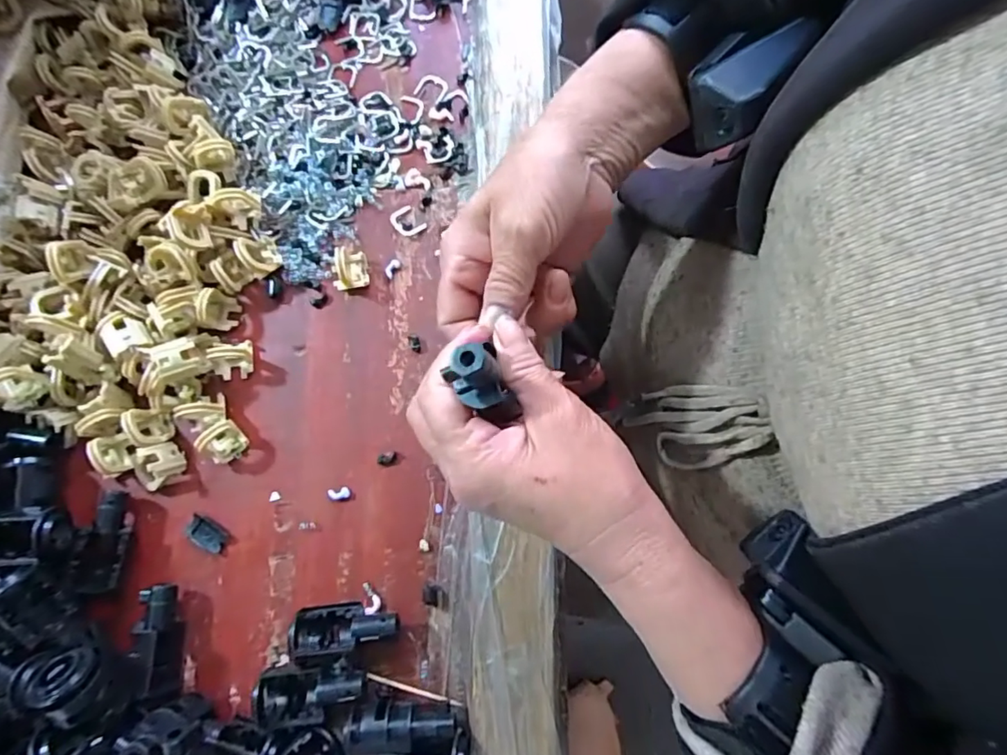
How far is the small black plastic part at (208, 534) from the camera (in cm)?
30.3
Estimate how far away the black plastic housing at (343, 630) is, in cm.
28.2
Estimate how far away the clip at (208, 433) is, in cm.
30.8
